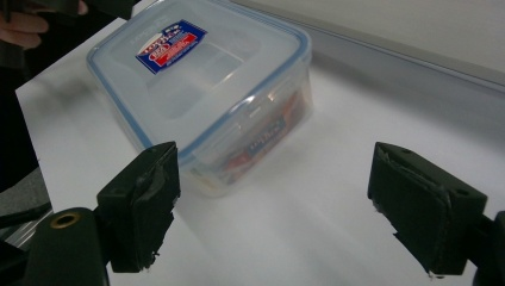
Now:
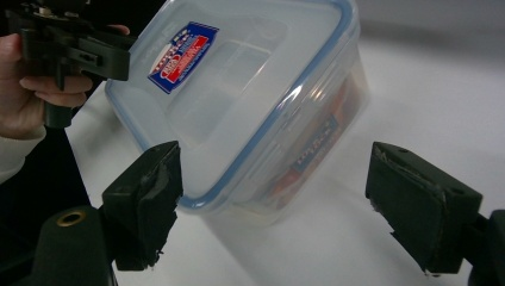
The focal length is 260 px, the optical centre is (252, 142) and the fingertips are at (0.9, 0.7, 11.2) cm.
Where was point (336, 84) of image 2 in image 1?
[288, 92]
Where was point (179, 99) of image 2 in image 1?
[161, 80]
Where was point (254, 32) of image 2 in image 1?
[233, 43]
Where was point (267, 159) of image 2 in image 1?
[229, 135]
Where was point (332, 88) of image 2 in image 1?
[285, 95]
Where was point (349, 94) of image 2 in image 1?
[297, 104]
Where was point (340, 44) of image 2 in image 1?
[295, 65]
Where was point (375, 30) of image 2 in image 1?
[324, 62]
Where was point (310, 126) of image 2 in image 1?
[264, 120]
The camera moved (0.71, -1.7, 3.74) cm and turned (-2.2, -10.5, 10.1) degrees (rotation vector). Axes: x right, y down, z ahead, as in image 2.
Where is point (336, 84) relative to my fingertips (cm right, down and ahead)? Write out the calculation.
Same point in image 1: (288, 92)
Lens distortion: small
With the camera's turn undone = (288, 92) rotated by (2.2, 10.5, -10.1) degrees = (328, 69)
Disparity in y = 69 − 84 = -15 px
Pixels from centre = 69 − 142 = -73 px
Depth = (focal length × move down − pixels from centre × move ahead) / disparity = (260 × (-1.7) − (-73) × 3.74) / (-15) = (-442 − (-273.02)) / (-15) = -168.98 / (-15) = 11.3 cm
Right of the camera = (x − centre x) × depth / focal length = (336 − 252) × 11.3 / 260 = 3.7 cm
Down from the camera = (y − centre y) × depth / focal length = (84 − 142) × 11.3 / 260 = -2.5 cm
From the fingertips = (right, down, depth) − fingertips = (3.7, -2.5, 11.3) − (0.9, 0.7, 11.2) = (2.8, -3.2, 0.1) cm
Is that point where the fingertips would close? no
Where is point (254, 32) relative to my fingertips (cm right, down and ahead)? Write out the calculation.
Same point in image 1: (233, 43)
Lens distortion: small
With the camera's turn undone = (233, 43) rotated by (2.2, 10.5, -10.1) degrees = (262, 32)
Disparity in x = 262 − 254 = 8 px, too small to triangulate
Estimated depth ≈ 13.9 cm
Right of the camera = (x − centre x) × depth / focal length = (254 − 252) × 13.9 / 260 = 0.1 cm
Down from the camera = (y − centre y) × depth / focal length = (32 − 142) × 13.9 / 260 = -5.9 cm
From the fingertips = (right, down, depth) − fingertips = (0.1, -5.9, 13.9) − (0.9, 0.7, 11.2) = (-0.8, -6.6, 2.7) cm
Is that point where the fingertips would close? no
